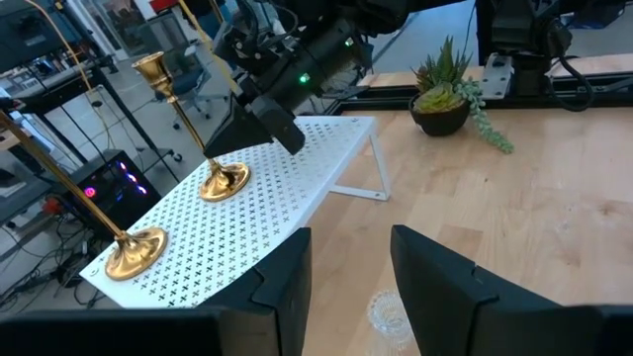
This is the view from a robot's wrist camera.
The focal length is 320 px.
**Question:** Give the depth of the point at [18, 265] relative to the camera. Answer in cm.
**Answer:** ~236.7 centimeters

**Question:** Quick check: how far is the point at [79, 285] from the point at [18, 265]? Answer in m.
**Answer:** ~0.837 meters

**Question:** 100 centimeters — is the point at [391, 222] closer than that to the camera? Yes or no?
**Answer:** Yes

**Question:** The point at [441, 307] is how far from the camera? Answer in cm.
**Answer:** ~7.1 centimeters

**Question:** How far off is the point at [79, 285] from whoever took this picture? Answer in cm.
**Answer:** ~198.4 centimeters

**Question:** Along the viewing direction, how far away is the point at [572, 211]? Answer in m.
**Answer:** ~0.370 meters

